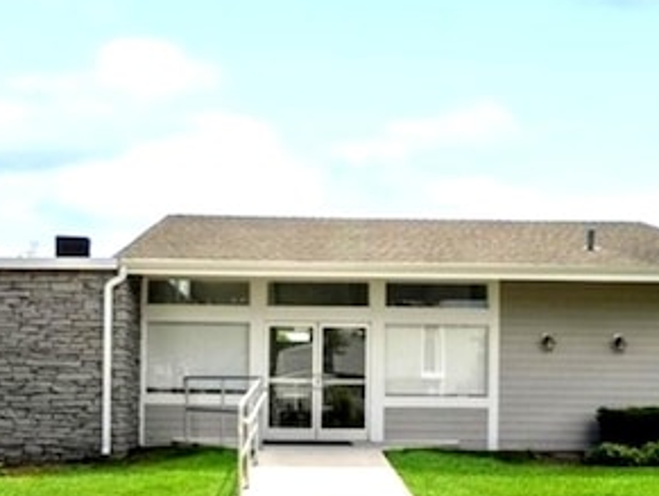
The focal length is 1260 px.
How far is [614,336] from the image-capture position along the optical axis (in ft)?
69.2

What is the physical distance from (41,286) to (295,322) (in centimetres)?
438

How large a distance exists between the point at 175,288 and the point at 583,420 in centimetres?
710

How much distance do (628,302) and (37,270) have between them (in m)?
9.67

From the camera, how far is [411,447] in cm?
2059

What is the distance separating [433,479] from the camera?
52.9 ft

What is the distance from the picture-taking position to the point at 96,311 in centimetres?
1861

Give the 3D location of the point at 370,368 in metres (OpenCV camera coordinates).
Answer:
(0.67, 1.99, 20.81)

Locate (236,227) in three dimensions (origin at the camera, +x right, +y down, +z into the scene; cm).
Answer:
(-179, -39, 2418)

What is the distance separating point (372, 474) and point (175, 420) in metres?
5.13

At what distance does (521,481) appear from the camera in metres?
16.3

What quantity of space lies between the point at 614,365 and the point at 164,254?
25.2 ft

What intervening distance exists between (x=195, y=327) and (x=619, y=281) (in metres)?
6.91

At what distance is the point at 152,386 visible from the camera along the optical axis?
20637 mm

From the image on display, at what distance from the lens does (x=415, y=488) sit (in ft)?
49.8

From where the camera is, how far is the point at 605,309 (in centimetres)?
2118

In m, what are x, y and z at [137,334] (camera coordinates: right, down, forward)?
(-3.12, 1.40, 20.26)

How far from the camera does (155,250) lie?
21.3 m
